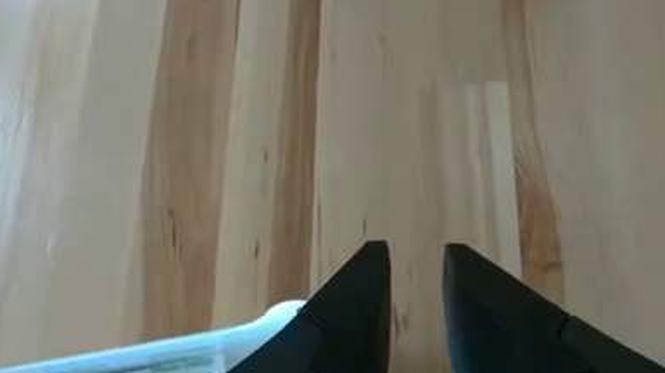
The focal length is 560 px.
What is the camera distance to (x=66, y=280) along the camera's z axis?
27.4 cm

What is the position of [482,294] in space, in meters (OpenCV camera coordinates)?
(0.022, 0.016, 0.081)

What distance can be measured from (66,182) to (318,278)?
0.473ft

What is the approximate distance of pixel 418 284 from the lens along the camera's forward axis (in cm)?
22.8

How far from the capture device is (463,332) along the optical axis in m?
0.088

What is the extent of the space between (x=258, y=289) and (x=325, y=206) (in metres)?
0.046

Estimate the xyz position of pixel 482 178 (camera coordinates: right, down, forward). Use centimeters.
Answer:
(6.4, -0.3, 23.3)

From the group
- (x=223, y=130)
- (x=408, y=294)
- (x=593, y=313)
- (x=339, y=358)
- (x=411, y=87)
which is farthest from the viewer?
(x=223, y=130)

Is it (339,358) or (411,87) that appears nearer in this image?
(339,358)

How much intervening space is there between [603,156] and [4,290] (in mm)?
284

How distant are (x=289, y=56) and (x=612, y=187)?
0.160 meters

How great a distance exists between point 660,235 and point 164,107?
23.4 centimetres

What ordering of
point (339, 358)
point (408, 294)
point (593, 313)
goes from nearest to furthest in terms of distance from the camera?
1. point (339, 358)
2. point (593, 313)
3. point (408, 294)

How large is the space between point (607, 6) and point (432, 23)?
0.078 meters

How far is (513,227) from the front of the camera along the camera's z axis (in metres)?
0.224

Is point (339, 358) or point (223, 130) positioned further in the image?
point (223, 130)

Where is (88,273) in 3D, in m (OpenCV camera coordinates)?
(-0.114, 0.041, 0.272)

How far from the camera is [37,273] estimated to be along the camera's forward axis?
28.0cm

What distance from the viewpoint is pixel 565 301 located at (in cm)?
21.0

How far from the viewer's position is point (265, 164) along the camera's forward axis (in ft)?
0.863

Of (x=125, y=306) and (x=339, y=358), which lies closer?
(x=339, y=358)

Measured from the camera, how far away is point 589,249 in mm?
213

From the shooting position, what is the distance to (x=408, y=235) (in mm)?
235
